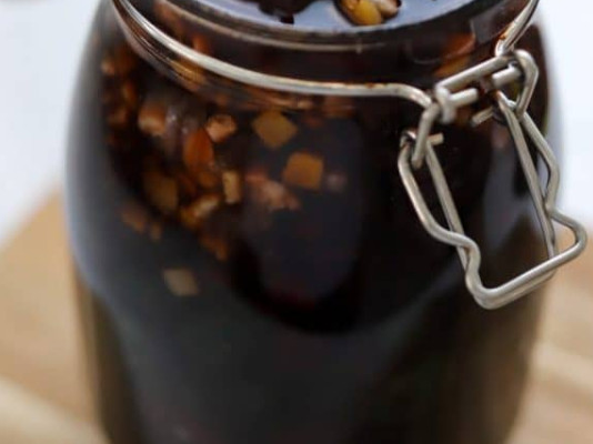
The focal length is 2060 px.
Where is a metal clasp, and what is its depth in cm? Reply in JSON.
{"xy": [520, 132], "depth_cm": 42.3}
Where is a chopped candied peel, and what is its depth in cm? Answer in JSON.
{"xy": [368, 4], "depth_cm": 42.4}
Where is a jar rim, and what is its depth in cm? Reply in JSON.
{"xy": [294, 31], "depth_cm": 41.0}
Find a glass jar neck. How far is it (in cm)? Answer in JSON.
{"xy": [288, 42], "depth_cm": 41.1}
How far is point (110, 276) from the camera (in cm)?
46.8
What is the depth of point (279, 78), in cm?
41.7
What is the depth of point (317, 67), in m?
0.415
